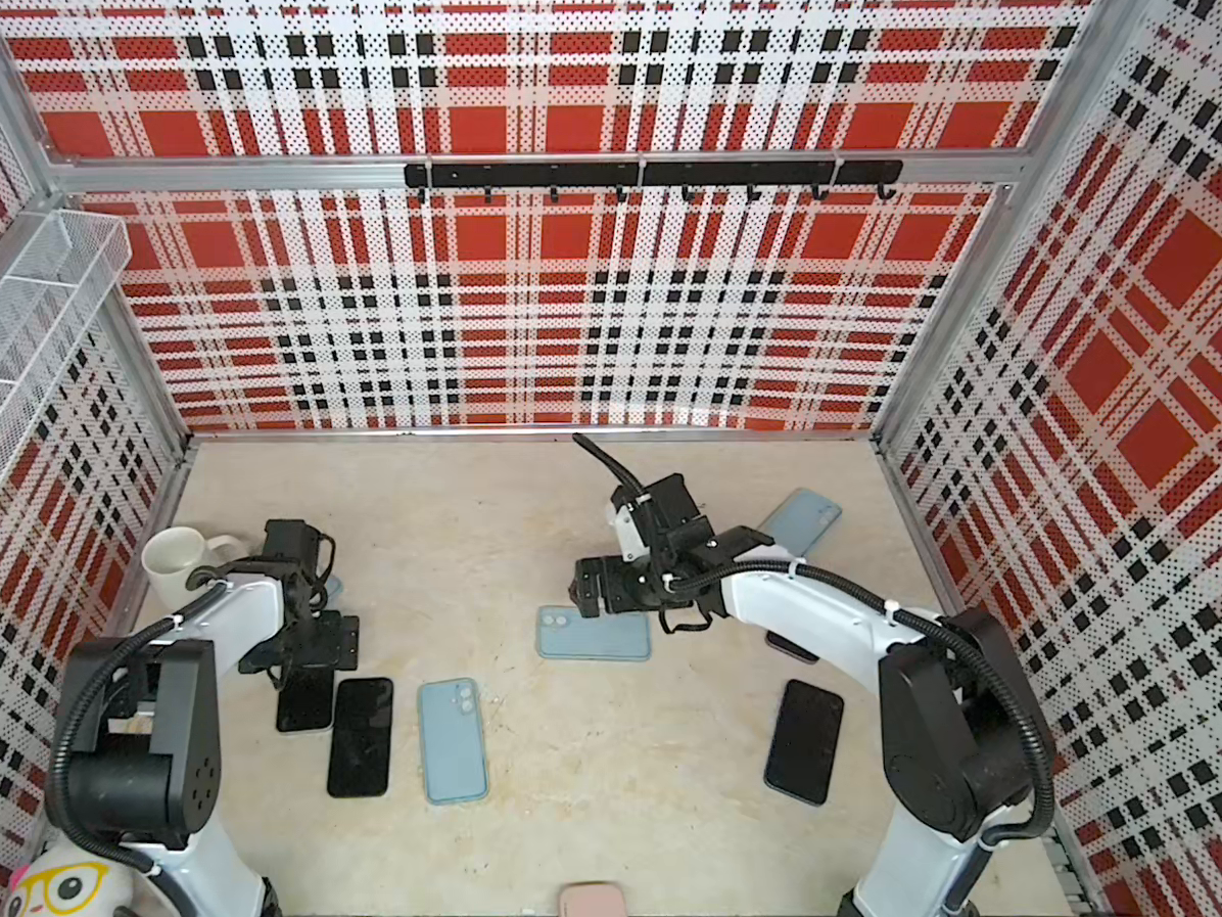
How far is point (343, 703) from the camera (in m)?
0.933
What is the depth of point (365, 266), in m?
1.042
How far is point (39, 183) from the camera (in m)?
0.896
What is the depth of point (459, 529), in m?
1.116
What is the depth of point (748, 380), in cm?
122.0
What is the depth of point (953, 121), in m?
0.882
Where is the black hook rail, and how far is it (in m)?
(815, 176), 0.897 m
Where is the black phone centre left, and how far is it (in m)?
(364, 706), 0.929 m
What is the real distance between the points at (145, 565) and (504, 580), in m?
0.478
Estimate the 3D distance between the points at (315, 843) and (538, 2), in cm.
93.5
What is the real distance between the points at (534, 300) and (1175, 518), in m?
0.781
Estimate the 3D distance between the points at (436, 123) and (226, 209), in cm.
29.8
